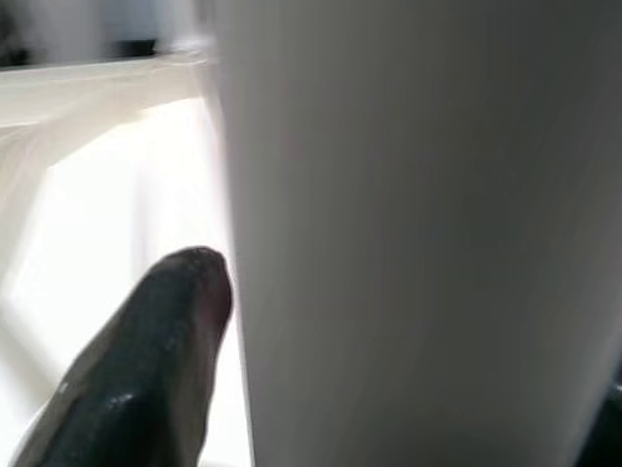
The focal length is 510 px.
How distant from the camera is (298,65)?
0.169ft

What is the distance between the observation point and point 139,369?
2.40 inches

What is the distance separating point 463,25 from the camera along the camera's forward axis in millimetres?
47

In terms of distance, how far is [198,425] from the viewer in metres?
0.070

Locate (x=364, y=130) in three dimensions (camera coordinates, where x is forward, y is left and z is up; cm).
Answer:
(5.3, -0.6, 1.1)

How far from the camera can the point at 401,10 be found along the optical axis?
46mm

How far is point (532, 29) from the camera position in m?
0.047

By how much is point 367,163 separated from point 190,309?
1.35 inches

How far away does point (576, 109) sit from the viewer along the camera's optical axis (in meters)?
0.051

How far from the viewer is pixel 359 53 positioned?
49 millimetres

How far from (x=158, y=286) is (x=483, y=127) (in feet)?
0.163

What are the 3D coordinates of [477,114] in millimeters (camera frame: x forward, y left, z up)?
(51, -17, 12)

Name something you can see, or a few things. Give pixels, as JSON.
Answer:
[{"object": "leg", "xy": [412, 170]}]
